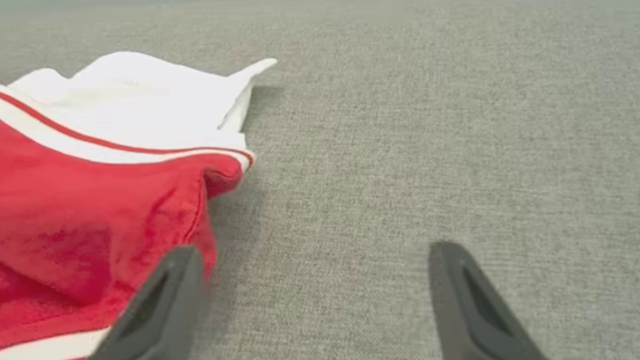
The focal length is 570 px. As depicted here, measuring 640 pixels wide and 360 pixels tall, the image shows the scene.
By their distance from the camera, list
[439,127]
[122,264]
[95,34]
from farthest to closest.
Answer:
[95,34] → [439,127] → [122,264]

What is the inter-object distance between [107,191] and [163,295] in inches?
3.87

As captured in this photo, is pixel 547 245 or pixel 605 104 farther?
pixel 605 104

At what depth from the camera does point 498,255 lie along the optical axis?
0.181 meters

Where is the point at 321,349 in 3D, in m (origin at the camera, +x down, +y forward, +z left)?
(0.048, 0.160, 0.000)

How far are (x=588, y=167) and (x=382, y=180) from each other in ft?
0.241

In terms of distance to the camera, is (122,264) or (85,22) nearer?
(122,264)

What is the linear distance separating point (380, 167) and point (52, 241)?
11.8 cm

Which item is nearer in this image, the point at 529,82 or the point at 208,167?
the point at 208,167

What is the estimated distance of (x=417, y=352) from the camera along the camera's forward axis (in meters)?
0.158

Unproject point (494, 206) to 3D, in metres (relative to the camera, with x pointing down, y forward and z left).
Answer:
(0.009, 0.198, -0.060)

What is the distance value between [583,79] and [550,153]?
2.32 inches

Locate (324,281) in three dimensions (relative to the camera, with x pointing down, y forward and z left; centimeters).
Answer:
(3.2, 17.9, -0.1)

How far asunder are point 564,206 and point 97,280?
0.155 meters

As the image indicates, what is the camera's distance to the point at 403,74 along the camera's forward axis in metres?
0.271

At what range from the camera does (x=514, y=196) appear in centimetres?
20.1

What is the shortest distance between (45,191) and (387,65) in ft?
0.542

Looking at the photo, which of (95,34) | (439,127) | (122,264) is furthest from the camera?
(95,34)

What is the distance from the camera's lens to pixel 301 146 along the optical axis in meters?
0.233

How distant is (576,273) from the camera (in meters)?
0.173

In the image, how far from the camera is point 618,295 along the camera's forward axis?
0.166 metres

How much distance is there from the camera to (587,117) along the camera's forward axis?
0.234 meters

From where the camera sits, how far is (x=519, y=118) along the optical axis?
0.774 feet
